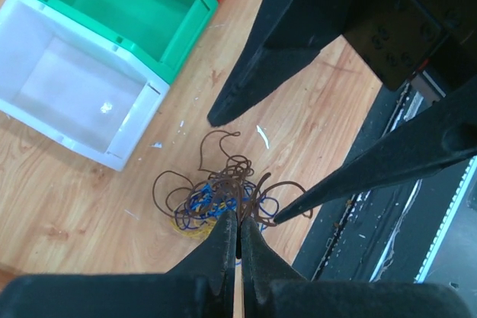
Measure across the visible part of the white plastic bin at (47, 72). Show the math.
Physical size ≈ 11.8 cm
Opposite edges: (36, 129), (91, 32)
Apparent size = sqrt((91 - 36)^2 + (129 - 32)^2) = 112 px
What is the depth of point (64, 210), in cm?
41.2
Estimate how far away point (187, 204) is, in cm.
41.3
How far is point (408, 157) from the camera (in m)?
0.10
